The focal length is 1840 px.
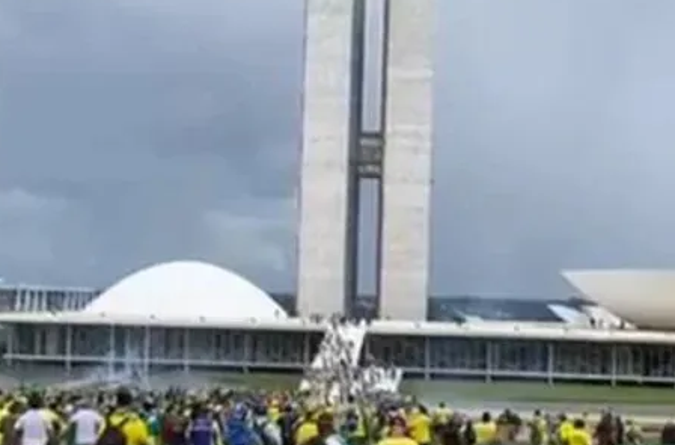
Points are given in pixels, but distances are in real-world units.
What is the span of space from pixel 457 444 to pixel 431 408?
1138 inches

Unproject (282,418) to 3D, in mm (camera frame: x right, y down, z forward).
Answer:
(-913, 3249, 30397)

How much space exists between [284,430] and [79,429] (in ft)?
19.5

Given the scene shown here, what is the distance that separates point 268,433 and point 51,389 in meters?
36.3

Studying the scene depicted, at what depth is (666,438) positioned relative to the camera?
11.3 meters

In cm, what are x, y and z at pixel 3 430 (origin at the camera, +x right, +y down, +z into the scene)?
(-422, 263, 2327)

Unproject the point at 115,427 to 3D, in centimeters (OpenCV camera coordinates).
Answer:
(-171, 158, 1415)

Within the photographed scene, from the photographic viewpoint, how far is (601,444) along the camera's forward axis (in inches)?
1494

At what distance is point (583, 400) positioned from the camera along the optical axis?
76546mm

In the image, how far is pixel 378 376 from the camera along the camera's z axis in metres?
76.1

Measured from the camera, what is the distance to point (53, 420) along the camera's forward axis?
2549cm

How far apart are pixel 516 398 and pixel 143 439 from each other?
5992 centimetres

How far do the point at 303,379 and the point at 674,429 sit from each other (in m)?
64.7

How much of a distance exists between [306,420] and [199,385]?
5554cm

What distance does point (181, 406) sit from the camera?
1421 inches

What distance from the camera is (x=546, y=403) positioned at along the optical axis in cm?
7298

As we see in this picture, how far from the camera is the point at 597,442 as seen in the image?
1498 inches

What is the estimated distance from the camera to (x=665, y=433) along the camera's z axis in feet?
37.0
